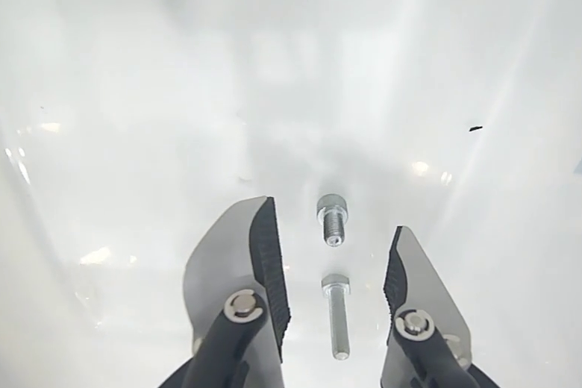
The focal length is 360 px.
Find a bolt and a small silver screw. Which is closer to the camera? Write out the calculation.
Bolt: at (333, 285), depth ≈ 17.3 cm
Small silver screw: at (330, 208), depth ≈ 14.3 cm
Compare the depths: 14.3 < 17.3
Closer: small silver screw
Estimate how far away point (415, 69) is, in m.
0.11
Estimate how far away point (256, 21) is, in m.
0.10
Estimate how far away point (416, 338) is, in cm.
8.5
